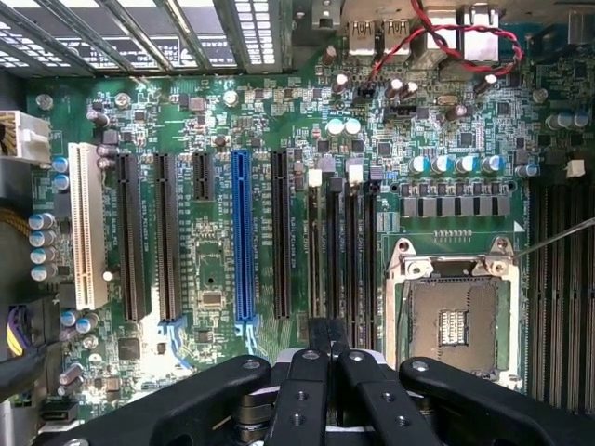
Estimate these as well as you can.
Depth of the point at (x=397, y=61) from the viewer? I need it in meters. 0.195 meters
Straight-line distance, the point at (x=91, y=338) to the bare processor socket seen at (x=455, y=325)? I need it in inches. 8.1 inches
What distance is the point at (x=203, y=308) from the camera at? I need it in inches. 8.1 inches
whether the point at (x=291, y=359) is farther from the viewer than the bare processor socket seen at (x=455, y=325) No
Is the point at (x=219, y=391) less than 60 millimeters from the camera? No
